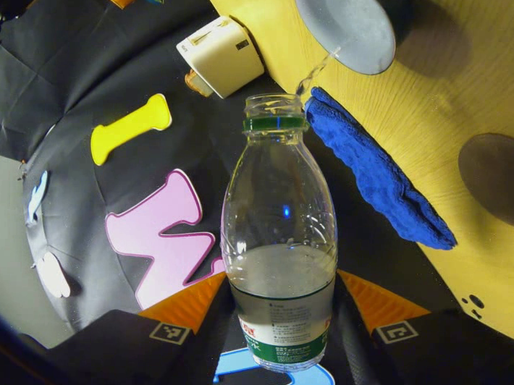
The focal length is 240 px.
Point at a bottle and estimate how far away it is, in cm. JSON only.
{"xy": [278, 238], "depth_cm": 9.1}
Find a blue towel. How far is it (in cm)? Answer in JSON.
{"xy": [387, 189], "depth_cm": 30.8}
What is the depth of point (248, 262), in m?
0.093
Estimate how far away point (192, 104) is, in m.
0.567
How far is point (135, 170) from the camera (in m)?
0.504
